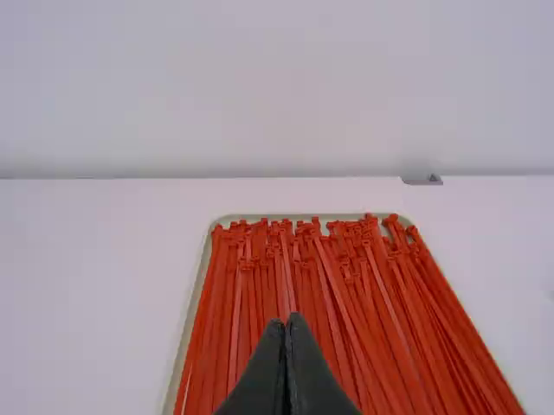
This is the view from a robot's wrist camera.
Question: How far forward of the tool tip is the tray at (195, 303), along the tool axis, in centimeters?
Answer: 19.0 centimeters

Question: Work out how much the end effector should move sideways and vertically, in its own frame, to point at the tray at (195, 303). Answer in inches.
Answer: 3.5 inches left, 6.2 inches down

